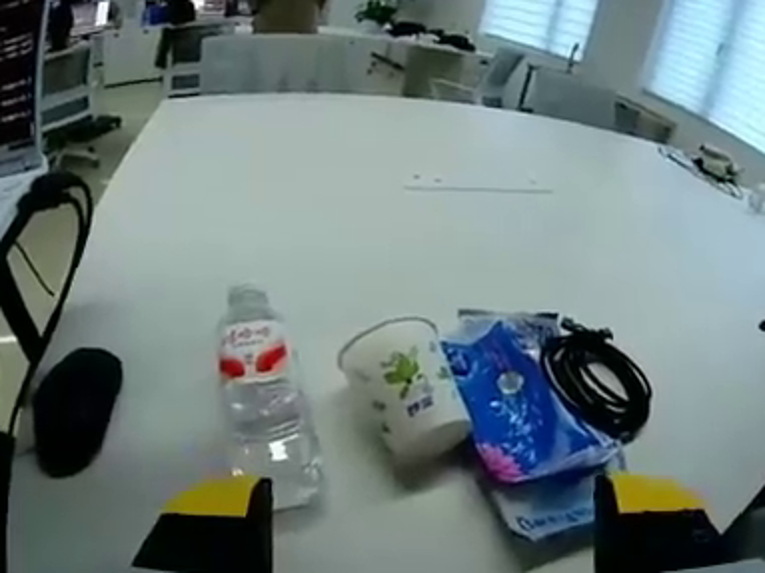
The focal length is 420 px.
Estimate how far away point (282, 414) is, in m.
0.227
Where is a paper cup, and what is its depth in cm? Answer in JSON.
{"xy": [404, 390], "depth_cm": 24.4}
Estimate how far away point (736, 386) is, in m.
0.391
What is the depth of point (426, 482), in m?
0.254
